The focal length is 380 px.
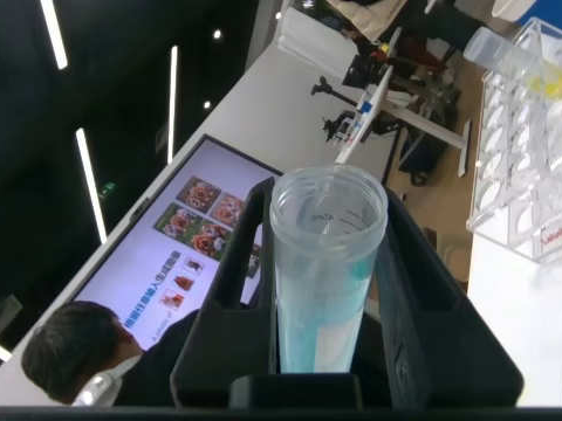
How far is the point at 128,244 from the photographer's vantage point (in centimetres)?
284.6

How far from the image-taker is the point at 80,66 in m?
3.982

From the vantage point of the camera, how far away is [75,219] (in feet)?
15.182

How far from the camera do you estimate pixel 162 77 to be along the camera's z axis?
5.042m

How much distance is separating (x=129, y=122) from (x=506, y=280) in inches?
203.03

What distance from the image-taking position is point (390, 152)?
4662mm

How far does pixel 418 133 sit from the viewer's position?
2903 mm

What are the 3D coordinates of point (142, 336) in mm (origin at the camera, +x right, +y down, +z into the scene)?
(-916, 833, 2516)

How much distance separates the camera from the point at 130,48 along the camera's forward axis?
14.582 feet

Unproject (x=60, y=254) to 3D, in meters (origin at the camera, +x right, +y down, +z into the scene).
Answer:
(-2.659, 0.530, 4.595)

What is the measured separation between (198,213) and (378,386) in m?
2.499

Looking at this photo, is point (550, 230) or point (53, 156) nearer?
point (550, 230)

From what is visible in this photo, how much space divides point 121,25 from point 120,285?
121.80 inches

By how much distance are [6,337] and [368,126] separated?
15.075 feet

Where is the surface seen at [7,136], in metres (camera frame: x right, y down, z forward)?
(-2.583, -0.703, 3.596)

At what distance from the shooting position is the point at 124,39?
4332 millimetres

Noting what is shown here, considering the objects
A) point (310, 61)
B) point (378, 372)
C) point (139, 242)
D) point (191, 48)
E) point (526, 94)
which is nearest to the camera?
point (526, 94)

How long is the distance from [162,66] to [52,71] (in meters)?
1.501

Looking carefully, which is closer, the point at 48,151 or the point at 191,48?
the point at 48,151

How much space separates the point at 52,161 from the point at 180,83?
6.858 ft

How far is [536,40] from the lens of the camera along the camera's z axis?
362 mm

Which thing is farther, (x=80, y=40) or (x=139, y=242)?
(x=80, y=40)

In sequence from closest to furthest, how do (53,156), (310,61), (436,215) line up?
(436,215), (53,156), (310,61)
